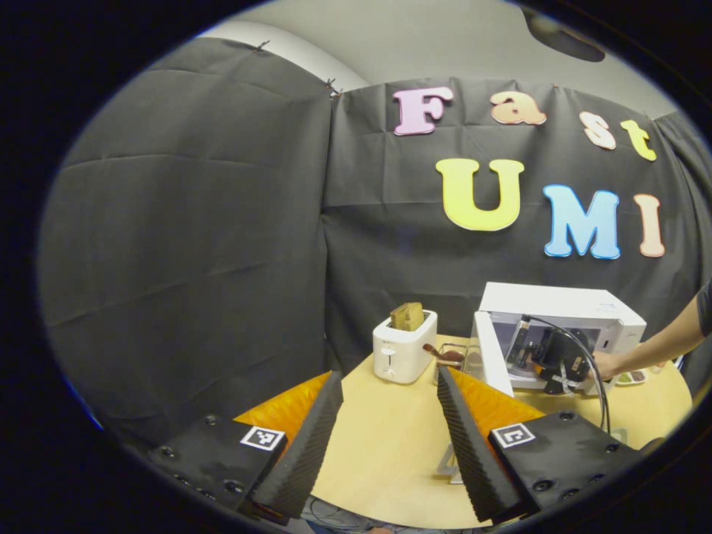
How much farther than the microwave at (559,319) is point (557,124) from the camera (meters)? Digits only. 0.203
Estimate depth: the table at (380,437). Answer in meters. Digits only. 0.375
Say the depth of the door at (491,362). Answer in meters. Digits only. 0.276
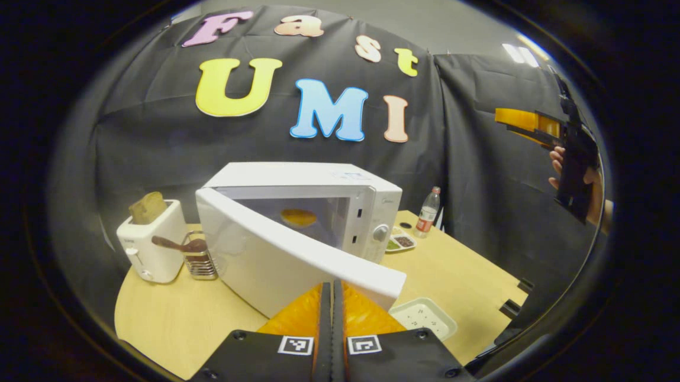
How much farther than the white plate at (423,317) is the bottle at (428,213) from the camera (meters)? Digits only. 0.377
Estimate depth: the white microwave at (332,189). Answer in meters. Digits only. 0.406
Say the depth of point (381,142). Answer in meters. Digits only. 0.988
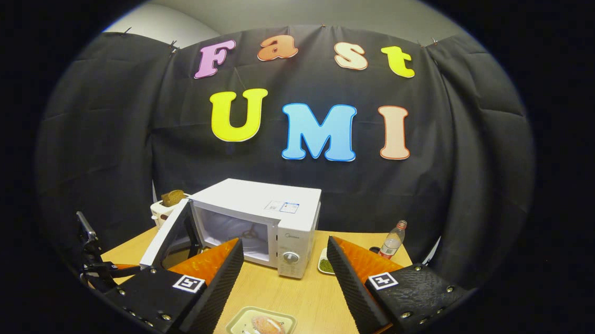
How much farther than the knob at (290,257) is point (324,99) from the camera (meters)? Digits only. 0.337
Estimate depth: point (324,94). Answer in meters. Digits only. 0.703
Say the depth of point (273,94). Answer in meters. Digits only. 0.729
